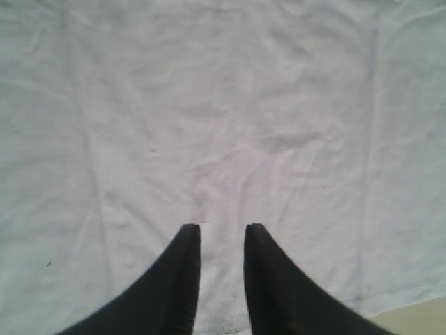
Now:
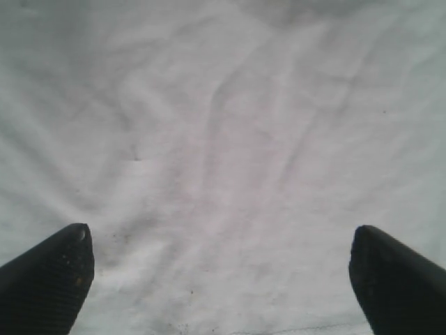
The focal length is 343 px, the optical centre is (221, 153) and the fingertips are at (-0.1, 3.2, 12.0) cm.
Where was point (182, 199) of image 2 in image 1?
[227, 242]
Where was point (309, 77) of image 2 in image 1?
[287, 174]
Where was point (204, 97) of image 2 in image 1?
[237, 187]
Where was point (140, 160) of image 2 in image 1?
[205, 222]
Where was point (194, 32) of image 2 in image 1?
[232, 157]
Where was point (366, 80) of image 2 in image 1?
[314, 173]
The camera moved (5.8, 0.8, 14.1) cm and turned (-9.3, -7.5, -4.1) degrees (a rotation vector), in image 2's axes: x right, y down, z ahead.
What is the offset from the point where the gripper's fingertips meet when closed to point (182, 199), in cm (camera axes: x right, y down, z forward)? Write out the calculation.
Match in image 1: (227, 242)
Lens distortion: small
Without the rotation = (227, 242) rotated by (9.3, 7.5, 4.1) degrees = (267, 187)
Disparity in x = 267 - 182 = 85 px
Pixels from centre = 267 - 221 = 46 px
Depth = (focal length * move right - pixels from centre * move ahead) / disparity = (343 * 5.8 - 46 * 14.1) / 85 = (1989.4 - 648.6) / 85 = 1340.8 / 85 = 15.8 cm
Right of the camera = (x - centre x) * depth / focal length = (182 - 221) * 15.8 / 343 = -1.8 cm
Down from the camera = (y - centre y) * depth / focal length = (199 - 153) * 15.8 / 343 = 2.1 cm
From the fingertips = (right, down, depth) - fingertips = (-1.8, 2.1, 15.8) - (-0.1, 3.2, 12.0) = (-1.7, -1.1, 3.8) cm
Between the fingers? no
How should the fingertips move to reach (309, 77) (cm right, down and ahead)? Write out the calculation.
Match in image 1: (287, 174)
Lens distortion: small
Without the rotation = (287, 174) rotated by (9.3, 7.5, 4.1) degrees = (336, 124)
Disparity in y = 124 - 77 = 47 px
Pixels from centre = 124 - 153 = -29 px
Depth = (focal length * move down - pixels from centre * move ahead) / disparity = (343 * 0.8 - (-29) * 14.1) / 47 = (274.4 - (-408.9)) / 47 = 683.3 / 47 = 14.5 cm
Right of the camera = (x - centre x) * depth / focal length = (309 - 221) * 14.5 / 343 = 3.7 cm
Down from the camera = (y - centre y) * depth / focal length = (77 - 153) * 14.5 / 343 = -3.2 cm
From the fingertips = (right, down, depth) - fingertips = (3.7, -3.2, 14.5) - (-0.1, 3.2, 12.0) = (3.8, -6.4, 2.5) cm
Between the fingers? no
